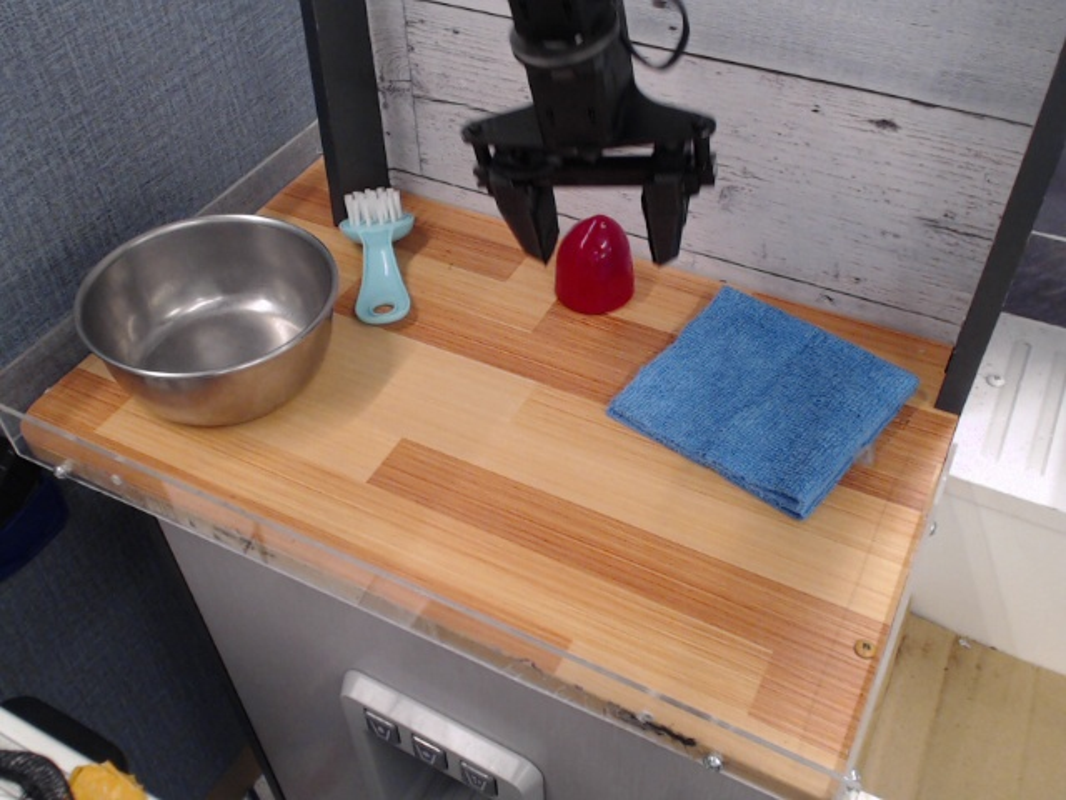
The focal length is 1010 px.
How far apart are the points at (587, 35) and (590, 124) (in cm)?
3.9
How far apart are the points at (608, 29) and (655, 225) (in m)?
0.086
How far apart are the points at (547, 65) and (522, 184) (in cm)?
6.7
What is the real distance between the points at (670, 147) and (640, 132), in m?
0.015
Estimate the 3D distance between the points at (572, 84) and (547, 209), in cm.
8.4
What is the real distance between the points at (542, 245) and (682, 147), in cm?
7.9
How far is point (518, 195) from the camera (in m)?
0.422
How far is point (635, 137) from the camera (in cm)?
39.2
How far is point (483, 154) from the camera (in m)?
0.424
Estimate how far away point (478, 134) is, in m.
0.413
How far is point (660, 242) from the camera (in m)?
0.427
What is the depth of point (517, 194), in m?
0.422
